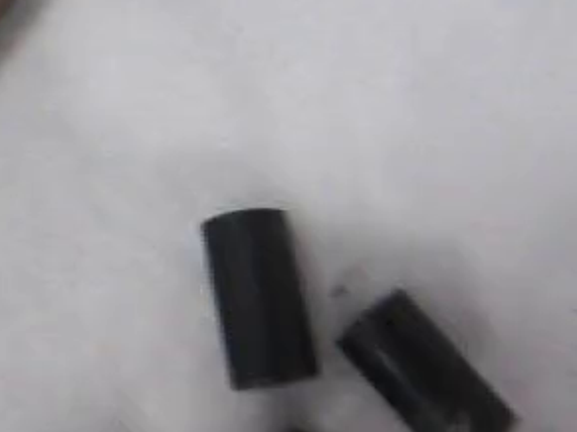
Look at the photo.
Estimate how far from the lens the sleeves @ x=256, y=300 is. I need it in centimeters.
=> 20.6 centimeters, roughly.
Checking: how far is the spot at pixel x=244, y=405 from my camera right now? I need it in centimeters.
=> Roughly 21.0 centimeters.
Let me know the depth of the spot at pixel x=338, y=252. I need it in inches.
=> 8.7 inches or so.
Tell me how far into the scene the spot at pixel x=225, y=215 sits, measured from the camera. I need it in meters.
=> About 0.210 meters.
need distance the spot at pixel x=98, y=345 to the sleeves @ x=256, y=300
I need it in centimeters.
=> Close to 3.5 centimeters.
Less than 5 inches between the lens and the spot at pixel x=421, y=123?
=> No.
